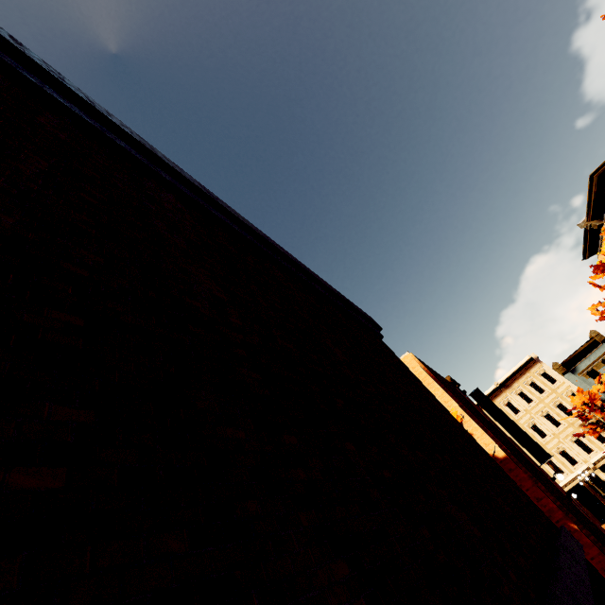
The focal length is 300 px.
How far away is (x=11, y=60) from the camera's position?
3.59m

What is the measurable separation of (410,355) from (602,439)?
2763 cm

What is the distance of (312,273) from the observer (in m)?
7.92

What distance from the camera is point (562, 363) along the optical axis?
3216 centimetres

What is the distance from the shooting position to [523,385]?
34.2 m

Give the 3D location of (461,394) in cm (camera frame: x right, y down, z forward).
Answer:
(1087, 629, 2064)

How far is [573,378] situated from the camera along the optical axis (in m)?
31.4

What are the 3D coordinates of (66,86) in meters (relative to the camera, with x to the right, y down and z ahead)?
(-3.09, -2.83, 3.97)

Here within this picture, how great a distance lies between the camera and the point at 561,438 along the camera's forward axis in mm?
30625

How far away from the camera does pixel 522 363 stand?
34.5 metres

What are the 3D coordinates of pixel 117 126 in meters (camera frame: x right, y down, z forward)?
(-2.70, -2.58, 4.42)

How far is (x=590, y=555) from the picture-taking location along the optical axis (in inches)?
404

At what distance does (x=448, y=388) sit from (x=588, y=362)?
88.7 feet

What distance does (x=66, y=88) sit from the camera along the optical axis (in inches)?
157

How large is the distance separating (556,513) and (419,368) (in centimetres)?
729

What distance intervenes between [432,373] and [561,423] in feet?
86.6

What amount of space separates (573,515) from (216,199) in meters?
16.1
